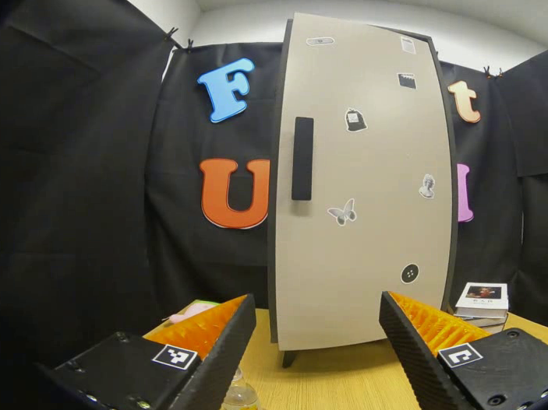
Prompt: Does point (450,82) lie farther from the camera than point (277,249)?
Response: yes

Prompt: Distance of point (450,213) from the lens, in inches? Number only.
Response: 15.7

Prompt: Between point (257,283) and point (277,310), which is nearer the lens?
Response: point (277,310)

